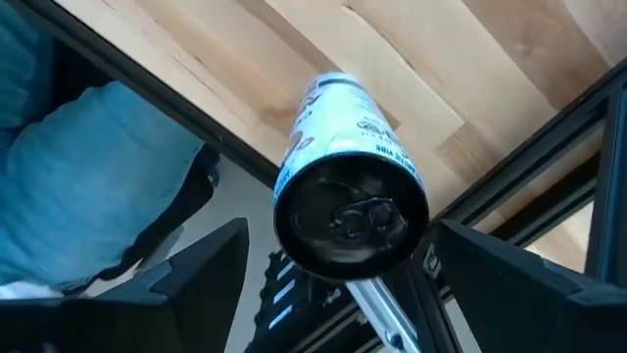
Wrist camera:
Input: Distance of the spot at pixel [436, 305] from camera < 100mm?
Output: No.
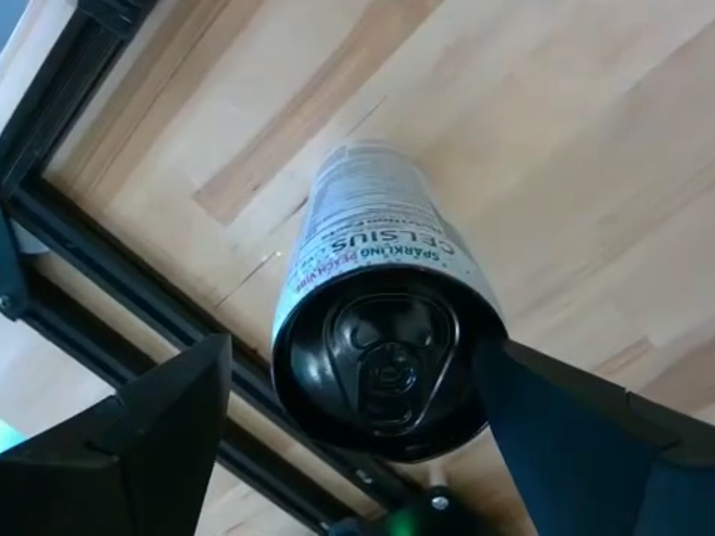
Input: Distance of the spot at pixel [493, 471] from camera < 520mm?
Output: Yes.
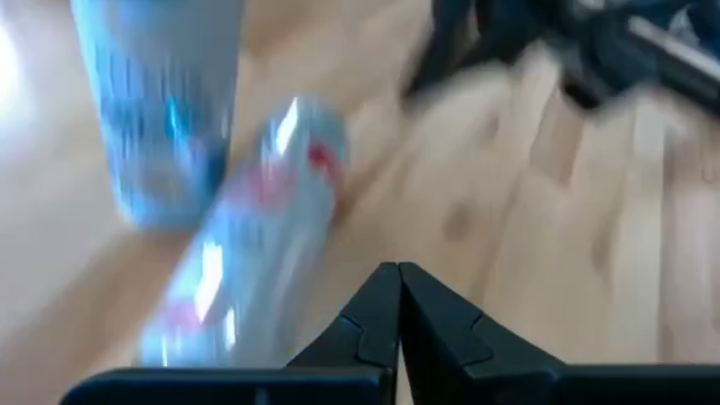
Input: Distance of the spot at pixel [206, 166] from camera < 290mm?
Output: Yes.
